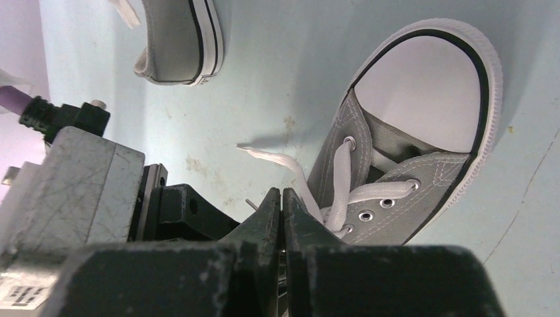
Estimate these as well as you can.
the shoe seen at (405, 152) from gripper fingertips: 0.073 metres.
